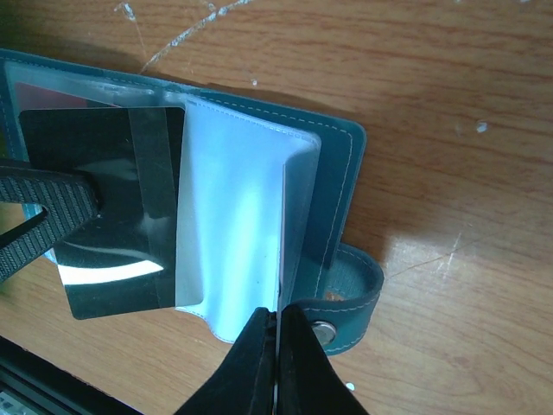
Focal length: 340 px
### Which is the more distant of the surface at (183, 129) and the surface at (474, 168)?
the surface at (183, 129)

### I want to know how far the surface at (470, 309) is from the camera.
11.0 centimetres

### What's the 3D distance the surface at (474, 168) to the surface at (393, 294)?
5.1 centimetres

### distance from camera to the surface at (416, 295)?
11.5 centimetres

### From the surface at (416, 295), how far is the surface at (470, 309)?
1.7 centimetres

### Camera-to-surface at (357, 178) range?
10.8 centimetres

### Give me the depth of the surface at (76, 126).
11.5 centimetres

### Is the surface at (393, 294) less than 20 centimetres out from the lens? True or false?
true

